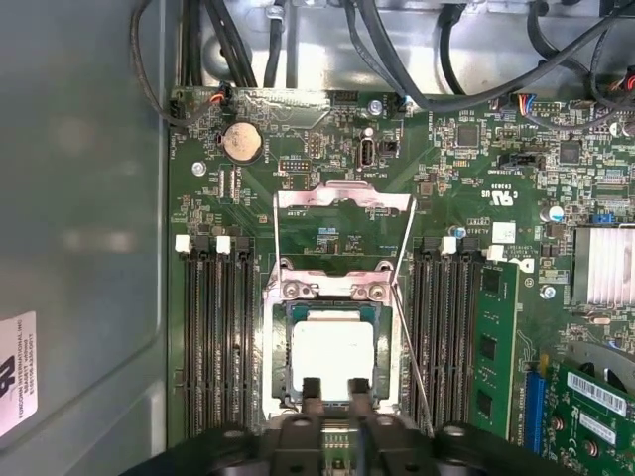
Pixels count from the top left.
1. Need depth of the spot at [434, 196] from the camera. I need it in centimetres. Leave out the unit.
21.7
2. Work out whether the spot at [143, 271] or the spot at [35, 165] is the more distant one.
spot at [143, 271]
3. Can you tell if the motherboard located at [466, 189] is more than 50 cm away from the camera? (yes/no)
no
